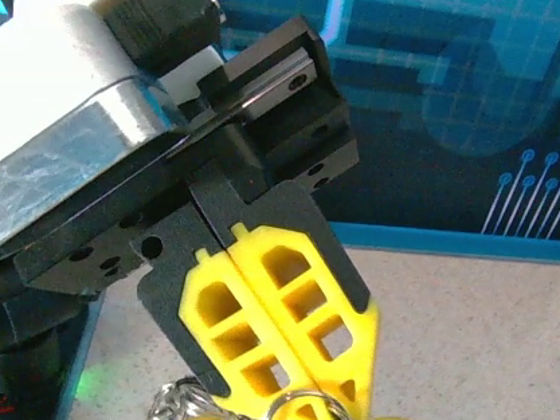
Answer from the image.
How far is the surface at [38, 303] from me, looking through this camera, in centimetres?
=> 37.8 cm.
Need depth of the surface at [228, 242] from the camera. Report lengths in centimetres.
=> 13.5 cm.
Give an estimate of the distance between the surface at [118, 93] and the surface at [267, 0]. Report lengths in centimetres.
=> 57.7 cm.
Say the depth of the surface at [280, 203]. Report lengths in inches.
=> 5.3 in.
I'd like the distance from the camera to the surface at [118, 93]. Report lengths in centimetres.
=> 7.8 cm.
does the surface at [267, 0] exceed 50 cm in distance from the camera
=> Yes.
